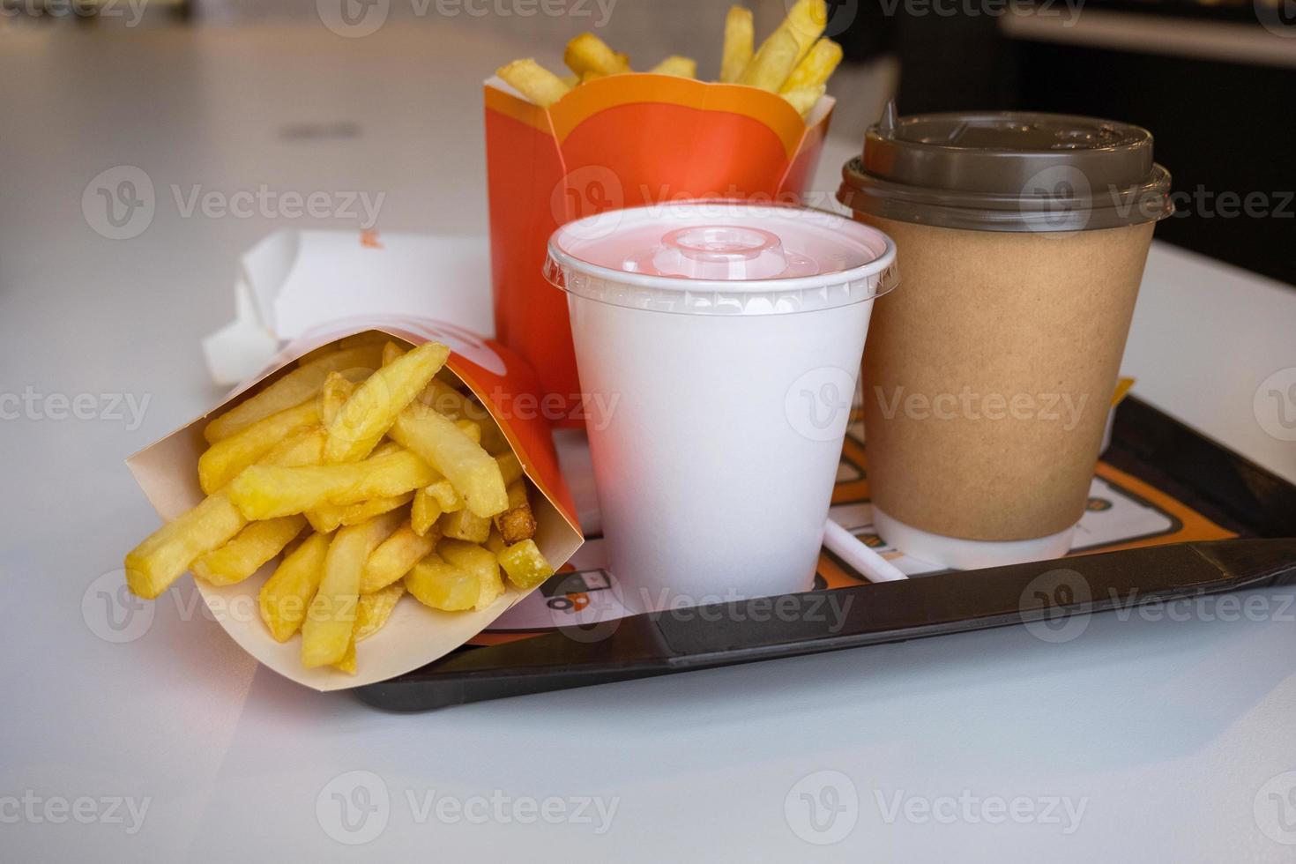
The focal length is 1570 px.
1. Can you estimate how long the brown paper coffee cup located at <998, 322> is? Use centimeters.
The maximum extent of the brown paper coffee cup located at <998, 322> is roughly 12.1 centimeters.
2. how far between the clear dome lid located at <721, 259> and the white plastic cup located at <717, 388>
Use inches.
Straight-line distance, the clear dome lid located at <721, 259> to the white plastic cup located at <717, 388>: 1.3 inches.
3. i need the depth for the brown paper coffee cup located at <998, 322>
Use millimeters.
Looking through the camera, the brown paper coffee cup located at <998, 322> is about 415 millimeters away.
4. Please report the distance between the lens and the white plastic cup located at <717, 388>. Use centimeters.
Measured from the camera, the white plastic cup located at <717, 388> is 38.0 centimeters away.
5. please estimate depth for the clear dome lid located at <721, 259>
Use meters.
The clear dome lid located at <721, 259> is at a depth of 0.392 meters.
